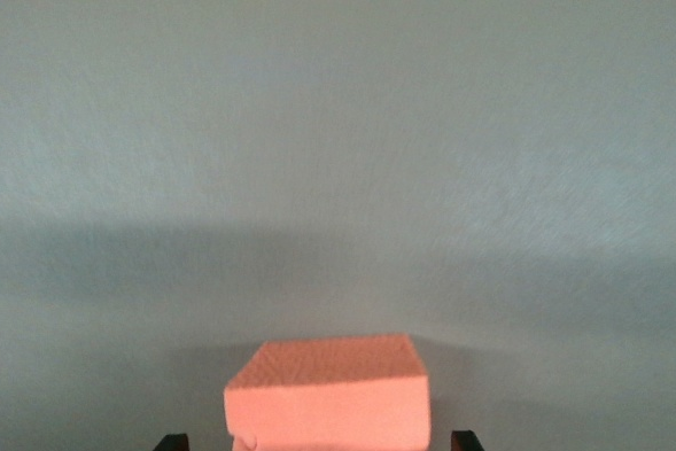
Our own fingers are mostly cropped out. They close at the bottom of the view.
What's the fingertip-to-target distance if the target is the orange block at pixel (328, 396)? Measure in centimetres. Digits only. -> 4.3
